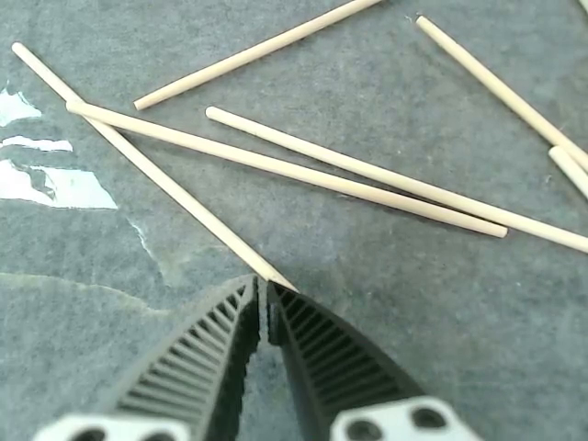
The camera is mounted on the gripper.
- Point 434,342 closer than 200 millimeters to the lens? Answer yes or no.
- yes
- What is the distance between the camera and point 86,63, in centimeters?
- roughly 20.1 centimeters
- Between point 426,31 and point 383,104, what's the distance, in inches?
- roughly 2.0 inches
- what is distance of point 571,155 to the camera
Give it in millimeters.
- roughly 182 millimeters
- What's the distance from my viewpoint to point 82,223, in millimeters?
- roughly 171 millimeters
